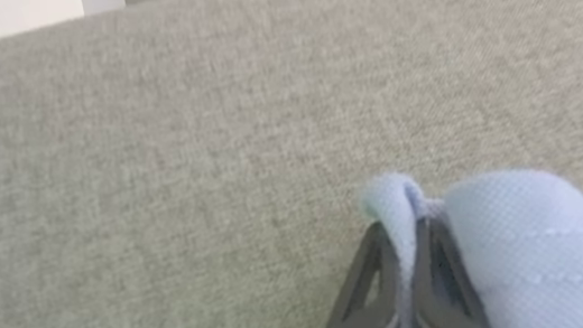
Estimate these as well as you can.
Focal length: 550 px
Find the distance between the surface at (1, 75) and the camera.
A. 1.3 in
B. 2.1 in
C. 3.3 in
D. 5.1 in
D
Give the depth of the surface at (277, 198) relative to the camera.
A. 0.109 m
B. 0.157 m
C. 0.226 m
A
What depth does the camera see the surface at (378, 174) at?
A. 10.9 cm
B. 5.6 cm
A
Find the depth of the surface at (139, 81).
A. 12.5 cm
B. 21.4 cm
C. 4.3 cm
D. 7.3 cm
A
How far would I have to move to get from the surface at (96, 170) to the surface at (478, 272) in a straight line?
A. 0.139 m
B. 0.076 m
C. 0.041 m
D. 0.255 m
B
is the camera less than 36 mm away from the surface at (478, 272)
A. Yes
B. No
B
